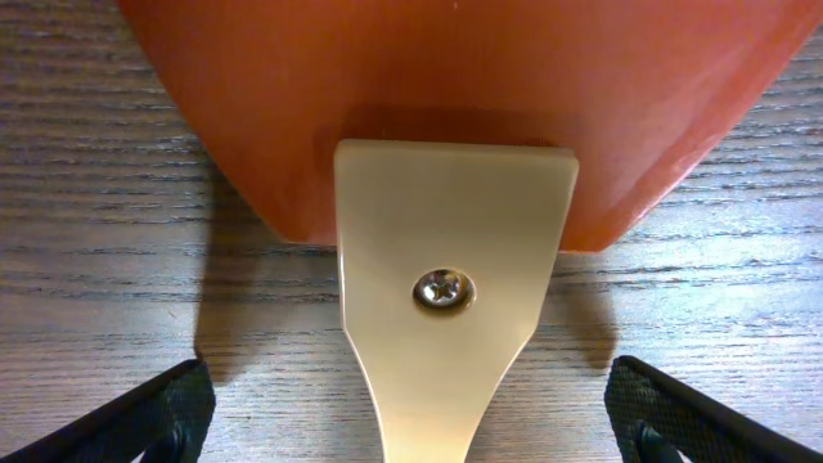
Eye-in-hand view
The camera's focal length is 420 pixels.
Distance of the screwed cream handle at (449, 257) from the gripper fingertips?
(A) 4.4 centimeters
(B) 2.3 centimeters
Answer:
A
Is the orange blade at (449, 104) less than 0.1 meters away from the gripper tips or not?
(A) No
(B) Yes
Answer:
B
